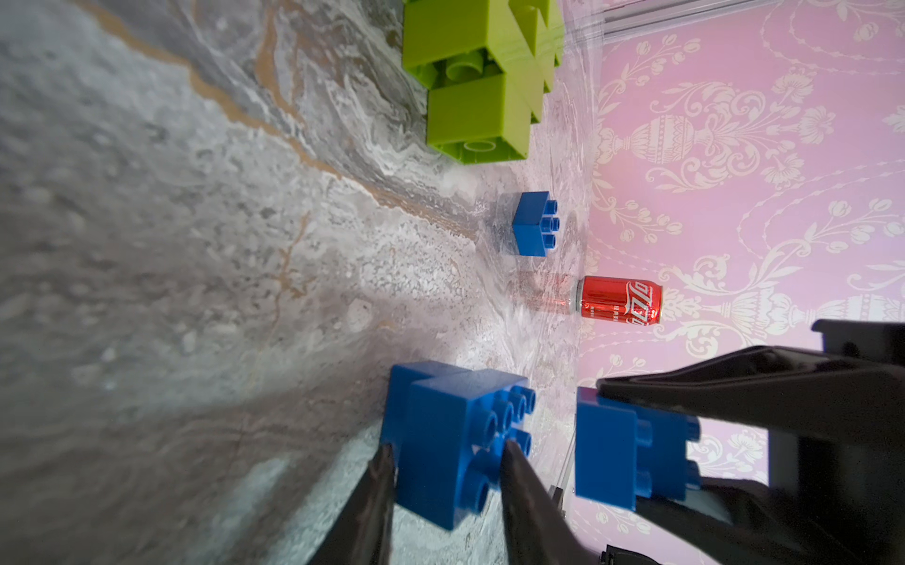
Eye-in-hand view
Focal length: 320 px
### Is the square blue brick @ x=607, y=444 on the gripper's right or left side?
Right, as far as I can tell.

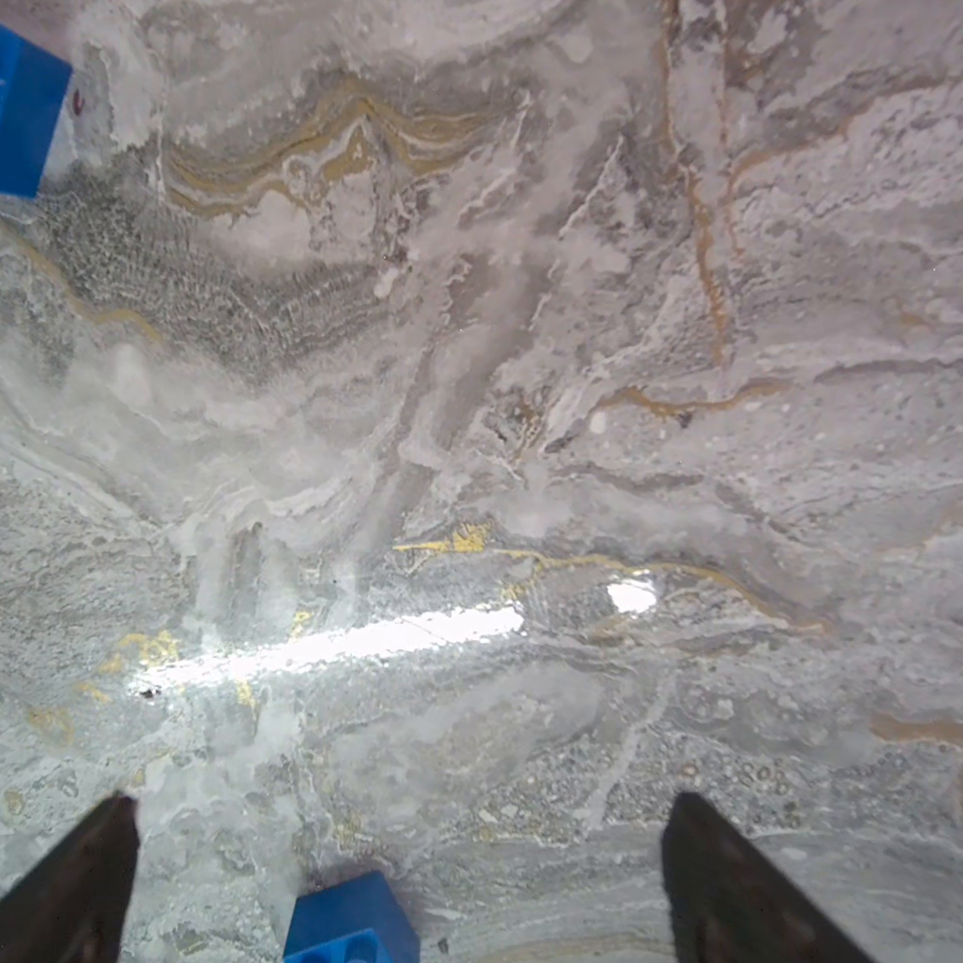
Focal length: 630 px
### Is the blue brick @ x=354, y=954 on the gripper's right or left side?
Left, as far as I can tell.

